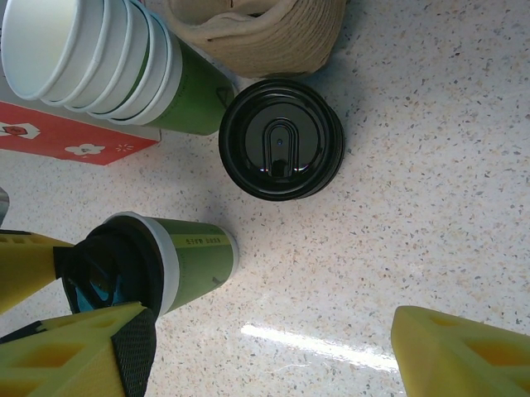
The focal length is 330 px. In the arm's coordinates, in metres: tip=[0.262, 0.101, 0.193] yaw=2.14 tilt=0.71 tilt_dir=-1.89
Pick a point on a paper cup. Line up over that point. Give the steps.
Paper cup: pixel (195, 267)
Where the gripper would land: (382, 259)
Offset right in the picture ~ -0.126 m
Offset up in the picture ~ -0.005 m
Picture right, in the arm's axes = (cos(yaw), sin(yaw)) = (cos(2.14), sin(2.14)) = (-0.539, 0.842)
Picture up, in the arm's axes = (-sin(yaw), cos(yaw)) = (-0.842, -0.539)
Move = offset right * picture right + offset up * picture up = -0.126 * (-0.539, 0.842) + (-0.005) * (-0.842, -0.539) = (0.072, -0.103) m
Target = tip + move = (0.262, 0.101) + (0.072, -0.103) = (0.334, -0.002) m
Distance to move = sqrt(0.072**2 + (-0.103)**2) = 0.126 m
Lined up already (within 0.02 m)? 0.126 >= 0.02, so no
